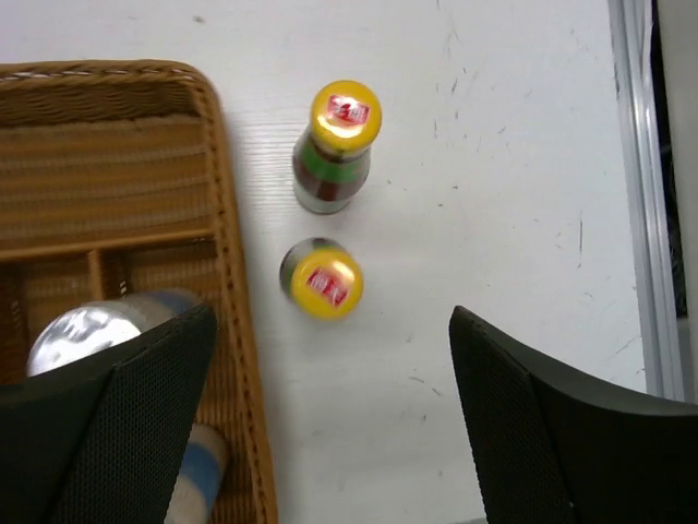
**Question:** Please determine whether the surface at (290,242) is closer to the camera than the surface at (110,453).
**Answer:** No.

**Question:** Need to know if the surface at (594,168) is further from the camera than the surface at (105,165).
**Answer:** Yes.

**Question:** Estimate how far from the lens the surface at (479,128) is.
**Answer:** Depth: 15.6 inches.

